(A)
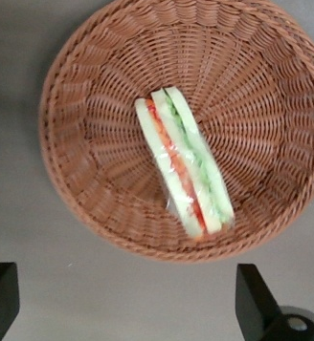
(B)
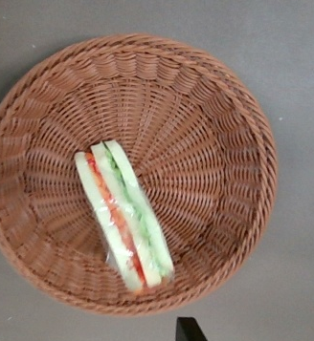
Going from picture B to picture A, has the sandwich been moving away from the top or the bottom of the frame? The bottom
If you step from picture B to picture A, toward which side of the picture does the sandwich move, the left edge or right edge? Right edge
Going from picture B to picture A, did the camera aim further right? No
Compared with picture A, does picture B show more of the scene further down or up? Up
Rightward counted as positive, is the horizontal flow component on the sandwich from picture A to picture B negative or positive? Negative
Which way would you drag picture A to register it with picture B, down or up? Down
